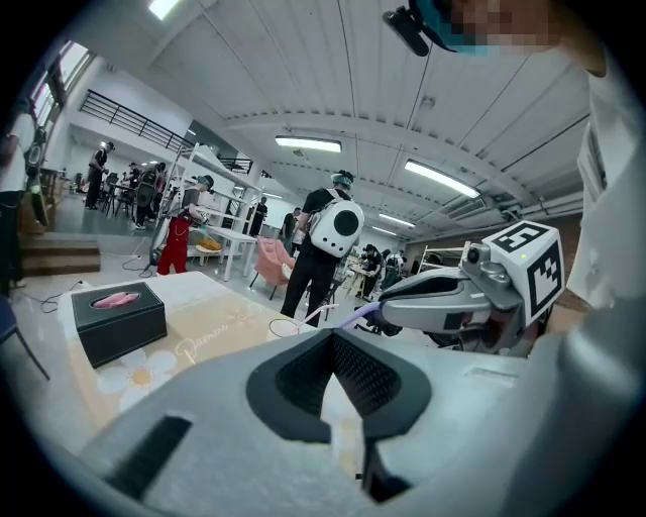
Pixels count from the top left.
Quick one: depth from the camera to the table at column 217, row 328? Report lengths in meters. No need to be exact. 0.36
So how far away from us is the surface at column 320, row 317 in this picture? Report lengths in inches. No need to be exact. 91
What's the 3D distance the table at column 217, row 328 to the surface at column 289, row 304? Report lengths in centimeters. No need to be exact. 107
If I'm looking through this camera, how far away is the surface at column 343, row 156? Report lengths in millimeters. 2791
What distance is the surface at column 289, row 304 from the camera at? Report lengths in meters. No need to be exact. 1.40
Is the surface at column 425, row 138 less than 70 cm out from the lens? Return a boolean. false
